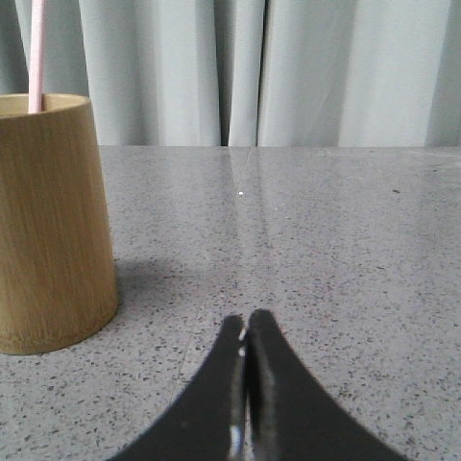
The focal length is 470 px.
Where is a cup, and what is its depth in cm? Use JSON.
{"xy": [24, 206], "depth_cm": 22.8}
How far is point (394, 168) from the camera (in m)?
0.569
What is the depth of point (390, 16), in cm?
61.3
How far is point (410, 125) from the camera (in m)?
0.655
